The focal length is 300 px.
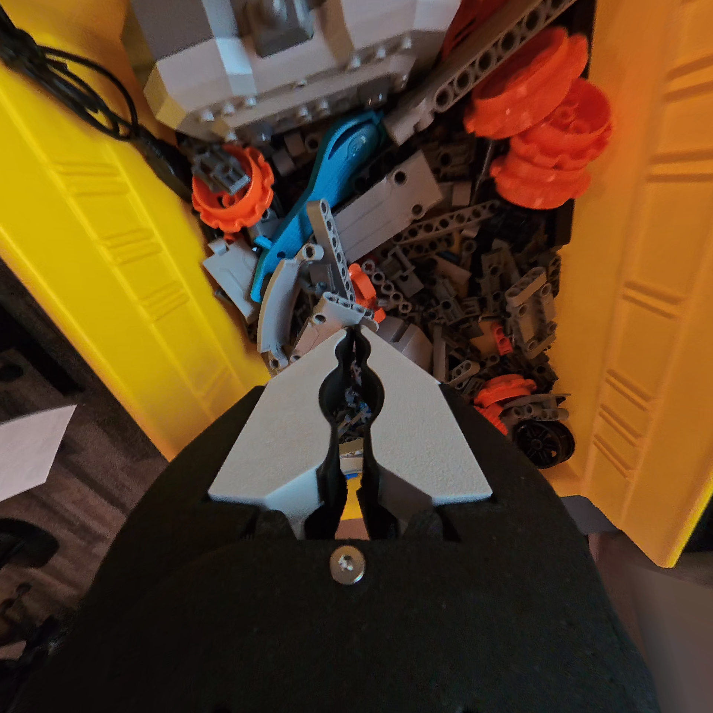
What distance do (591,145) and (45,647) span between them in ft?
11.985

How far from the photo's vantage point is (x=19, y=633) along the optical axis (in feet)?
7.220

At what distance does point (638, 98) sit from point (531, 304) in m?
0.088

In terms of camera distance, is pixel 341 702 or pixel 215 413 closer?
pixel 341 702

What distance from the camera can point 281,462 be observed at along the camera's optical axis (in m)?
0.072

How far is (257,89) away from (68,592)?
10.791 ft

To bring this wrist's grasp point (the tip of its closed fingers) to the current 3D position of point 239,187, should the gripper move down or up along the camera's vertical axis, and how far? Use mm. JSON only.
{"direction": "up", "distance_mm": 57}

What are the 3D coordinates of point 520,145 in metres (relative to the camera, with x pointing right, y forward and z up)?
(0.063, 0.114, 0.081)

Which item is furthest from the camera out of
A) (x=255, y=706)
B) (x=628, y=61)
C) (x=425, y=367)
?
(x=425, y=367)

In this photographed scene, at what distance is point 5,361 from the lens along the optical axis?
106.2 cm

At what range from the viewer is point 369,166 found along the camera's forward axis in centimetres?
13.0

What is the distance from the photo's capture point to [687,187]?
0.098 metres

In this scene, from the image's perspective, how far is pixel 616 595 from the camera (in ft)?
1.035

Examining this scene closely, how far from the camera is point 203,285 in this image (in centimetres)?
15.2

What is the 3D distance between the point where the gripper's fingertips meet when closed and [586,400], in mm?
142

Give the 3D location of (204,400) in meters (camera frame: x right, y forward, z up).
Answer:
(-0.073, 0.144, -0.021)

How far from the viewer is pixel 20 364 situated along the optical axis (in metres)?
1.081

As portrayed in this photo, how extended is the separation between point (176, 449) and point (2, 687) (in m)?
3.304

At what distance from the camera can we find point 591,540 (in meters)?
0.365

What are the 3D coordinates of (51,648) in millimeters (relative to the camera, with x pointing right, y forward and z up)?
(-2137, 2093, -2046)

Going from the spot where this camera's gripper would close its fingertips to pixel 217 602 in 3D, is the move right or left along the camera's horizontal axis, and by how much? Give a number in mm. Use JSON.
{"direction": "left", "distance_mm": 21}

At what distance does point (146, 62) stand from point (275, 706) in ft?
0.505

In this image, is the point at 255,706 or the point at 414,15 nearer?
the point at 255,706

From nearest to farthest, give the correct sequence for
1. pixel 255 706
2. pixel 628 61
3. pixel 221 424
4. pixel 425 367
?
pixel 255 706, pixel 221 424, pixel 628 61, pixel 425 367

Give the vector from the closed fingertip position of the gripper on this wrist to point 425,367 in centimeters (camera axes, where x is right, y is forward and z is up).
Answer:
(4.6, 4.6, -2.2)

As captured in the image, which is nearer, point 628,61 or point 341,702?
point 341,702
